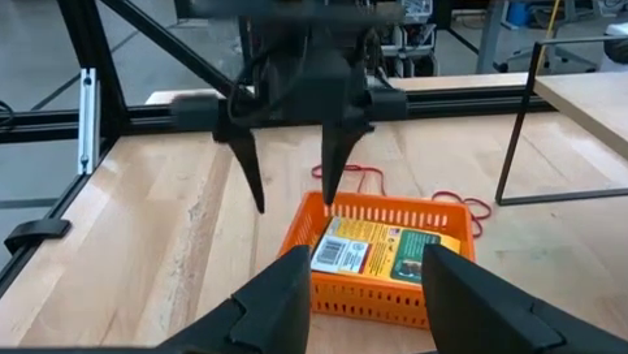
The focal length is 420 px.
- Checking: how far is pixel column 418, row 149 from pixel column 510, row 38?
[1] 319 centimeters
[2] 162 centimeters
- 1
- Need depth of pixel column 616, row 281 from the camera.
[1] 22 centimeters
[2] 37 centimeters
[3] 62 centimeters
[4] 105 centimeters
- 2
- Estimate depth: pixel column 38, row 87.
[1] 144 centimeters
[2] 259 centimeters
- 2
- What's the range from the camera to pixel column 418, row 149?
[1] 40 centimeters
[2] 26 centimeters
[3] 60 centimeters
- 3
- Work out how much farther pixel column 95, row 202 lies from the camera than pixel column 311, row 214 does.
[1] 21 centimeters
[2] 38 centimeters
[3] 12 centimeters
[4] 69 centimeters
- 3
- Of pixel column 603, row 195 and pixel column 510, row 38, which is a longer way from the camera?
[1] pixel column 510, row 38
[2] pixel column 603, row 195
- 1
